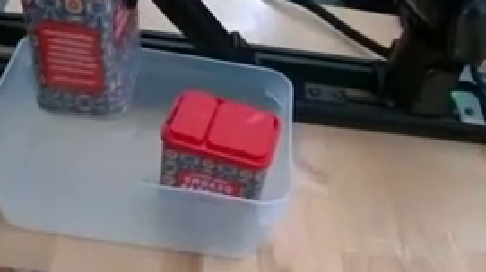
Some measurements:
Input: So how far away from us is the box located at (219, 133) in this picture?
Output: 33.2 centimeters
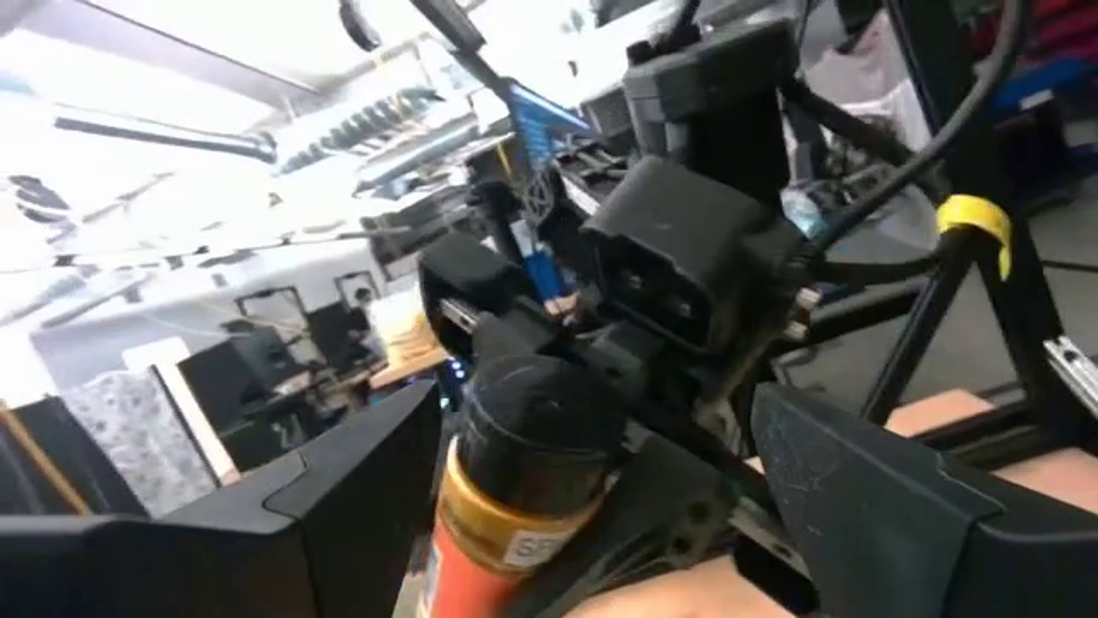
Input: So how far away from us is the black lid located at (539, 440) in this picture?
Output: 13.4 centimeters
